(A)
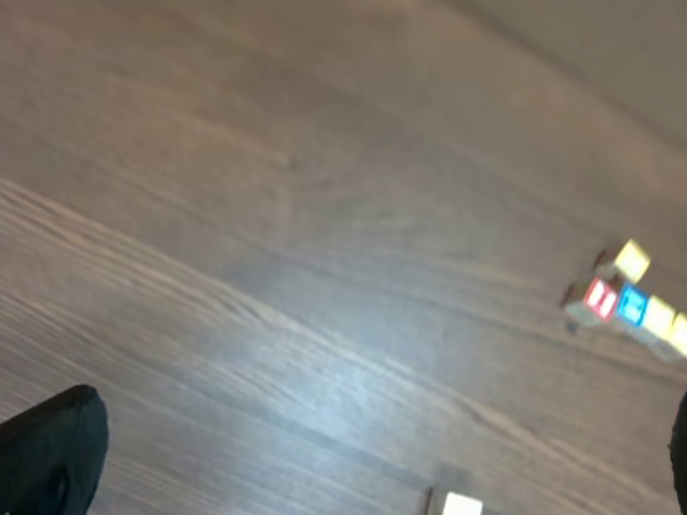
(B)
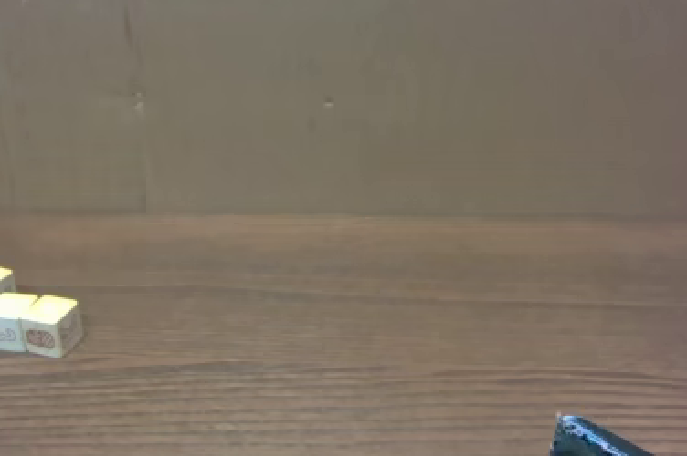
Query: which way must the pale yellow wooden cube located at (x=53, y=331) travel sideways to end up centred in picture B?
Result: Right
